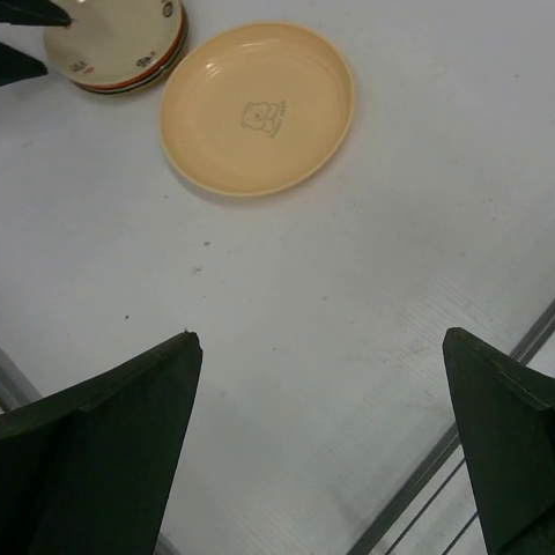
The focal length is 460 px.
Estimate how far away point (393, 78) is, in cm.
46.5
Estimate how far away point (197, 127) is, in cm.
47.1
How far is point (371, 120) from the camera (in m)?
0.454
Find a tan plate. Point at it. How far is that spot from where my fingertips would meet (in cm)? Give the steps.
Where the fingertips would meet: at (321, 340), depth: about 14.9 cm
Tan plate: at (257, 106), depth: about 46.9 cm
Ahead = object depth - fingertip depth = 46.9 - 14.9 = 32.0 cm
Right of the fingertips: about -7.8 cm
Down from the fingertips: about -19.8 cm
Total distance = sqrt(ahead^2 + right^2 + down^2) = sqrt(32.0^2 + (-7.8)^2 + (-19.8)^2) = 38.4 cm
